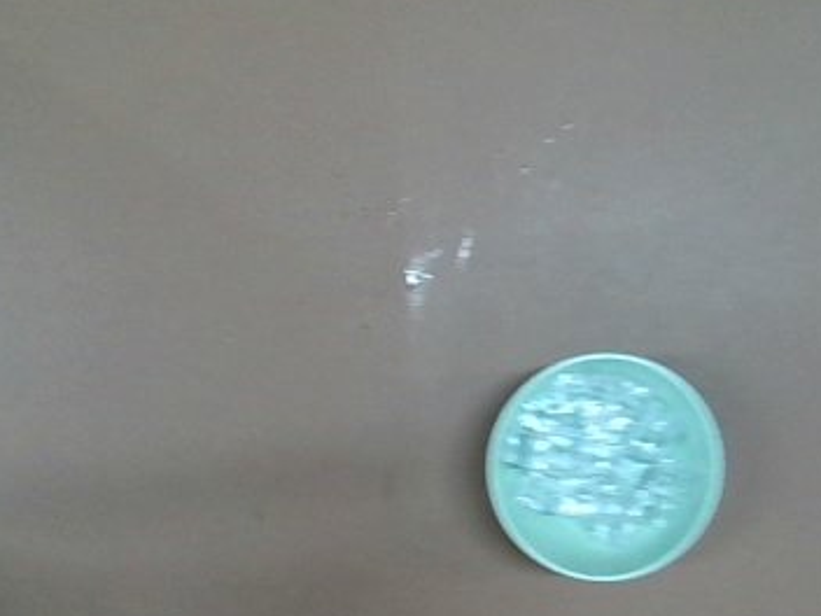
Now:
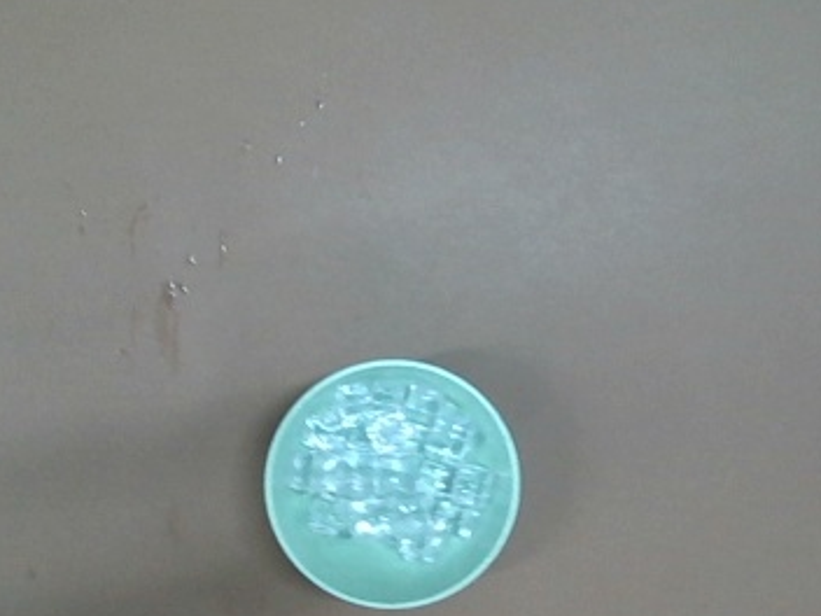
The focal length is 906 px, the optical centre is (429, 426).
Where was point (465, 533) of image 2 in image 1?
[659, 522]
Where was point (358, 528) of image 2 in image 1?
[561, 506]
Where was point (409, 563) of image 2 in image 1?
[603, 543]
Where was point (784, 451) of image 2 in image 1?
out of view
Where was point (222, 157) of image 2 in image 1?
[475, 163]
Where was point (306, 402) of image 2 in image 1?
[530, 386]
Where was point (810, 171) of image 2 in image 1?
out of view
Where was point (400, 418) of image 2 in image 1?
[611, 410]
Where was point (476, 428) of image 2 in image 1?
[681, 425]
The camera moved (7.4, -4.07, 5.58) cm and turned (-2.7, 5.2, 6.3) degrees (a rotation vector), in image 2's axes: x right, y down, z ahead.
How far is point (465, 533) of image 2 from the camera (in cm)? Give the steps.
Match in image 1: (659, 522)
Lens distortion: small
Corrected for the turn = (659, 522) rotated by (2.7, -5.2, -6.3) degrees = (579, 457)
Parallax in x = 579 − 465 = 114 px
Pixels from centre = 579 − 429 = 150 px
Depth = (focal length × move right − pixels from centre × move ahead) ÷ parallax = (906 × 7.4 − 150 × 5.58) ÷ 114 = (6704.4 − 837) ÷ 114 = 5867.4 ÷ 114 = 51.5 cm
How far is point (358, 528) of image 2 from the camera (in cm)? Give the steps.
Match in image 1: (561, 506)
Lens distortion: small
Corrected for the turn = (561, 506) rotated by (2.7, -5.2, -6.3) degrees = (483, 452)
Parallax in x = 483 − 358 = 125 px
Pixels from centre = 483 − 429 = 54 px
Depth = (focal length × move right − pixels from centre × move ahead) ÷ parallax = (906 × 7.4 − 54 × 5.58) ÷ 125 = (6704.4 − 301.32) ÷ 125 = 6403.08 ÷ 125 = 51.2 cm
